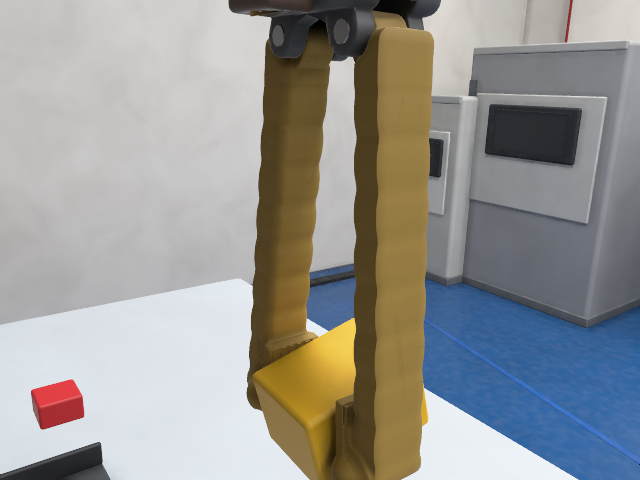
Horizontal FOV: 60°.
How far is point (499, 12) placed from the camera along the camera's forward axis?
4.49 m

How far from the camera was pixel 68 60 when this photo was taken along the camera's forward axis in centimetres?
274.1

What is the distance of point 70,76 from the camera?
9.062ft

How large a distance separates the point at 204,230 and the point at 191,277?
30.0 cm

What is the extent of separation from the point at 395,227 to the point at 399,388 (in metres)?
0.07

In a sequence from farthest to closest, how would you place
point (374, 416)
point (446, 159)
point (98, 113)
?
point (446, 159)
point (98, 113)
point (374, 416)

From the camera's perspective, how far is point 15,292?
284.1cm

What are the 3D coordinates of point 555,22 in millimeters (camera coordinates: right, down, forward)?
(1899, -1754, 4489)

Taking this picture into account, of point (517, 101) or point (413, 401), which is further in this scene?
point (517, 101)

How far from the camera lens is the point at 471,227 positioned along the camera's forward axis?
3730 mm

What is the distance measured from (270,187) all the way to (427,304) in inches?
129.05

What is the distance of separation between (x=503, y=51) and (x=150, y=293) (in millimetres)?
2550

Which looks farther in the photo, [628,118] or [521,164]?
[521,164]

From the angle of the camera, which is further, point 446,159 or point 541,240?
point 446,159

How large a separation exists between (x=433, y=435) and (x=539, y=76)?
2.85 m

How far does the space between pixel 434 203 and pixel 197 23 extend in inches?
73.15

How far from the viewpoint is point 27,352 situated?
1081 millimetres

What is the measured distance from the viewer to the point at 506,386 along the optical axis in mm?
2514

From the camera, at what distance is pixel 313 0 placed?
0.684 feet

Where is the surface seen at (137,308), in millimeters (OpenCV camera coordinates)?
(-428, 161, 1306)

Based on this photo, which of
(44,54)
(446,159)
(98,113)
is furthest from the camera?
(446,159)

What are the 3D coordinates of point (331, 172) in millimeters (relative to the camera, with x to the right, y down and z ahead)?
(80, -468, 3859)

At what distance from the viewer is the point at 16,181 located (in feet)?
8.95
